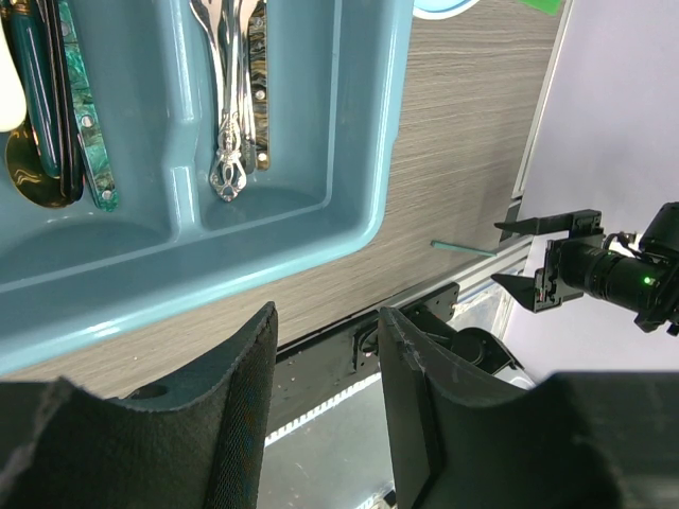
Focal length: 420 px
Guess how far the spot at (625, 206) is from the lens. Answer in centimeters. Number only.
59.3

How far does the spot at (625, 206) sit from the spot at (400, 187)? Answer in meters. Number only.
0.370

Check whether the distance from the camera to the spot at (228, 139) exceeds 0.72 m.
No.

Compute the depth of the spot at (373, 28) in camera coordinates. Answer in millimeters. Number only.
246

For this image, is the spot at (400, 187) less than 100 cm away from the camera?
Yes.

